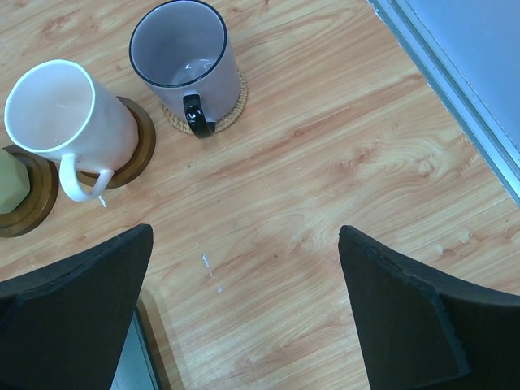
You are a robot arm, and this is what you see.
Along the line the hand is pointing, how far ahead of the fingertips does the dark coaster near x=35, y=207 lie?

about 133 millimeters

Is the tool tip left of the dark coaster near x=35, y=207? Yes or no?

no

